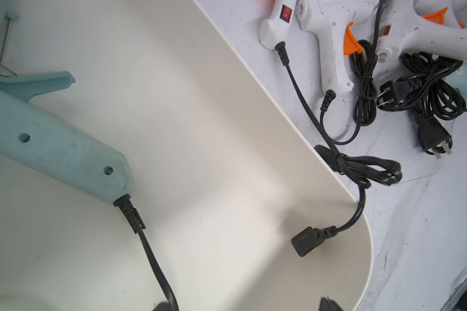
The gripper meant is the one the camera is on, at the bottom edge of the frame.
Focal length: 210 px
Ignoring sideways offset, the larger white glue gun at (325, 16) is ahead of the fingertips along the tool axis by twenty-one centimetres.
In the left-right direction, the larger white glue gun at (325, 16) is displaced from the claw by nine centimetres right.
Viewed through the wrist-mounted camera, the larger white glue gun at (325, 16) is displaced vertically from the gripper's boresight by fourteen centimetres up.
